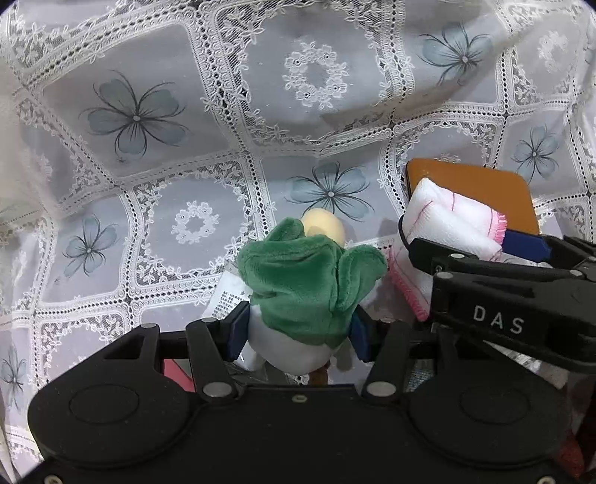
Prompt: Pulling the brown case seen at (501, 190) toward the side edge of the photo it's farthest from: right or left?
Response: left

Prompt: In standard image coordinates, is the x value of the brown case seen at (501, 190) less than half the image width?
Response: no

